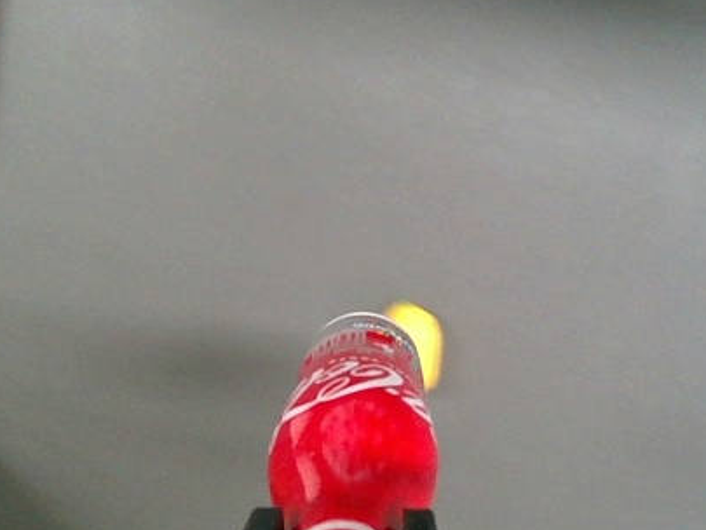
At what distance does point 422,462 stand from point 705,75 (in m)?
0.53

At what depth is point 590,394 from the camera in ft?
2.00

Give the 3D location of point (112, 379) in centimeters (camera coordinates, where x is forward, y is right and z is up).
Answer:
(64.8, -23.1, -11.1)

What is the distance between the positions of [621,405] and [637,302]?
3.85 inches

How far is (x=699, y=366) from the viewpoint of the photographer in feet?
1.96

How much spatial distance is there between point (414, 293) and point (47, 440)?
15.35 inches

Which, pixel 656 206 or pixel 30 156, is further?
pixel 30 156

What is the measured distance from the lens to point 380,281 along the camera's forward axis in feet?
2.02

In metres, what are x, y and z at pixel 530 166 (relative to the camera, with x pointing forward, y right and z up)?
(0.592, 0.156, 0.086)

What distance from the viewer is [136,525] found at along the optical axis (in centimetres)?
66.4

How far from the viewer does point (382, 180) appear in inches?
23.77

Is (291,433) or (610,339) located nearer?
(291,433)

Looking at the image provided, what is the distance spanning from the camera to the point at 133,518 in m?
0.66

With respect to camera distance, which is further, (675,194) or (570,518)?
(570,518)

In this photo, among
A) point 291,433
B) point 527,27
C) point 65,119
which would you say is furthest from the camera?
point 65,119

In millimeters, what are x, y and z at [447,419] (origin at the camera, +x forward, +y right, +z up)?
(624, 89, -146)

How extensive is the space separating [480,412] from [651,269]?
0.20 m

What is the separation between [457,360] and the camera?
616 mm

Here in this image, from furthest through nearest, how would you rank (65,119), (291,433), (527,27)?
(65,119)
(527,27)
(291,433)

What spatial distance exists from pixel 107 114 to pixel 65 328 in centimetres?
20.5

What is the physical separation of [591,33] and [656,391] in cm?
32.3

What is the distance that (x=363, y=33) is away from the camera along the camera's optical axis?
1.939ft

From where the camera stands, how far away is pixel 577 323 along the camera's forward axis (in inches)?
23.75
